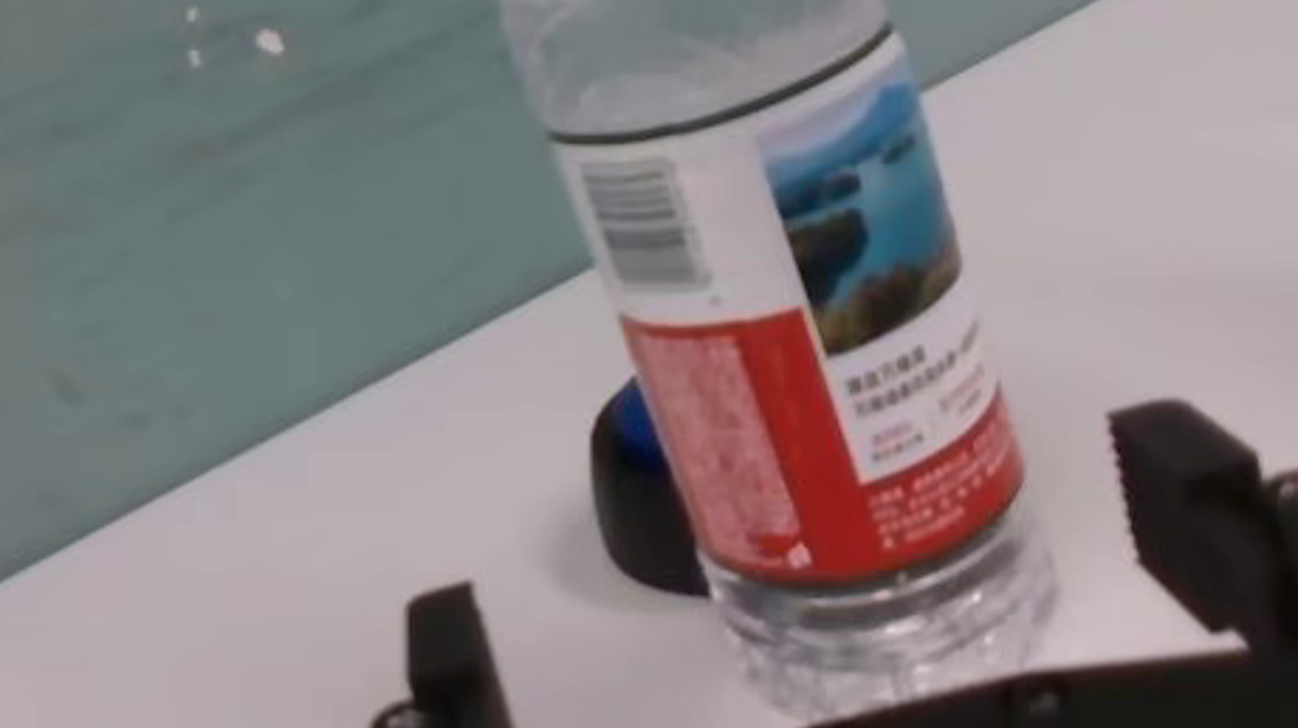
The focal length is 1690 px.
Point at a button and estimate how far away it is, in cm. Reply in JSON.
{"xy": [630, 478], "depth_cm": 39.7}
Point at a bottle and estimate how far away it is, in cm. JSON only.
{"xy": [757, 125], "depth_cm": 27.8}
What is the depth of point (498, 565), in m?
0.436
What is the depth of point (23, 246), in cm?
53.7
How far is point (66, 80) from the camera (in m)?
0.536
